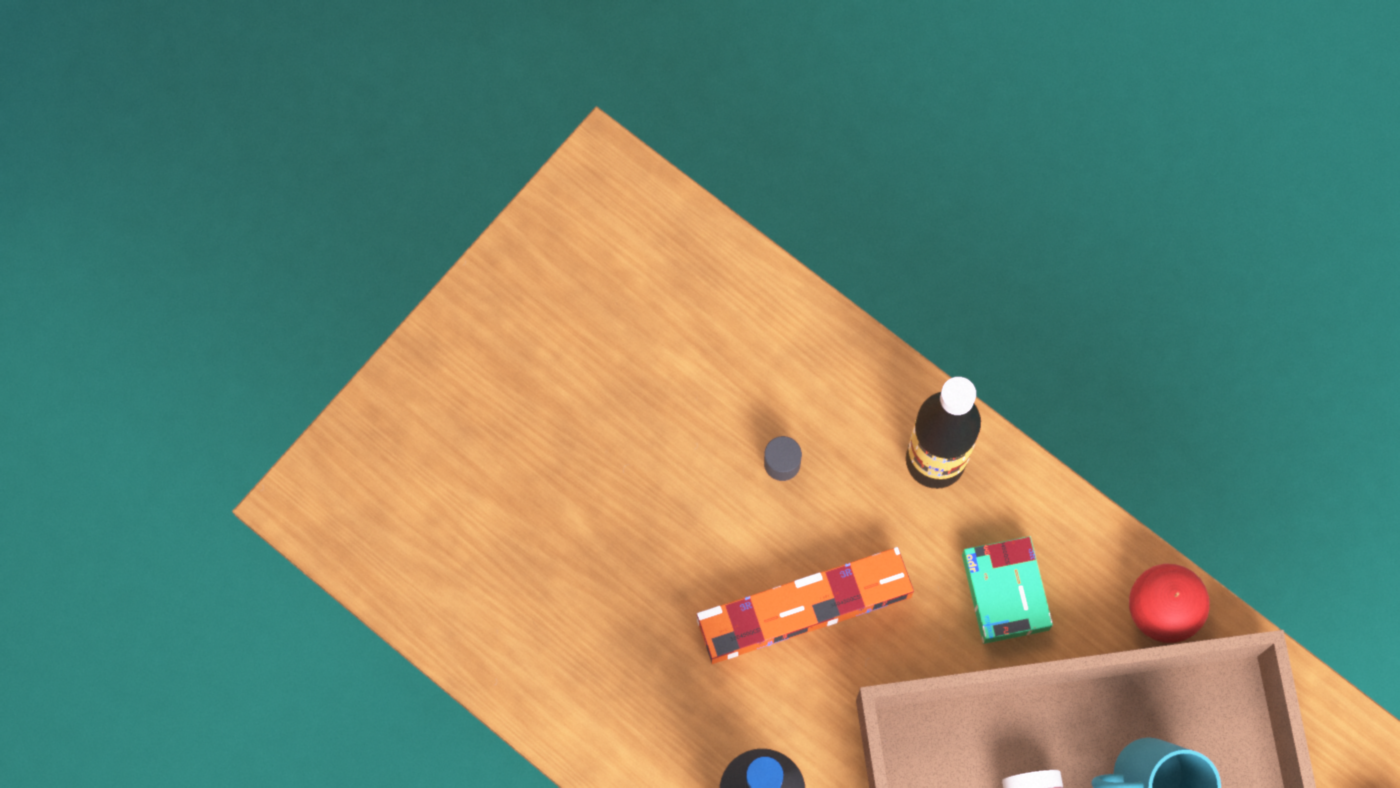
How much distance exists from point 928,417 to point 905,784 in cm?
35.5

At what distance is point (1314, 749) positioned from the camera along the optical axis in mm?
2250

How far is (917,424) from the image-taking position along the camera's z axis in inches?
86.62

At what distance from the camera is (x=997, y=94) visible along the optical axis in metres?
3.231

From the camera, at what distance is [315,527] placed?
2.318 metres

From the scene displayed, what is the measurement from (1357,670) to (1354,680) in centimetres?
1.4

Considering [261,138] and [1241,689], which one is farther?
[261,138]

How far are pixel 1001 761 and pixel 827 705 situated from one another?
173mm

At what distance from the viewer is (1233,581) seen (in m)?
3.037

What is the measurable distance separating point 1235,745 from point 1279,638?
0.392ft

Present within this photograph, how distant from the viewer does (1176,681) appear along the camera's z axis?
89.24 inches

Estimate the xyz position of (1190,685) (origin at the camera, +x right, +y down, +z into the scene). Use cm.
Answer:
(47.1, 28.0, 226.5)

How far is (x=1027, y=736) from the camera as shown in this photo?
2.253 meters

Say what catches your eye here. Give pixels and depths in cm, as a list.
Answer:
- bottle (944,435): 217.2 cm
- box (1006,590): 226.8 cm

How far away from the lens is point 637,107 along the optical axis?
10.594 feet

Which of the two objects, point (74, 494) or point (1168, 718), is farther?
point (74, 494)

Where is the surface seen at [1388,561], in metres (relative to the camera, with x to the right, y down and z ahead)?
(0.888, 0.216, 3.043)

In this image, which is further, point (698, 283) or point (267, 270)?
point (267, 270)
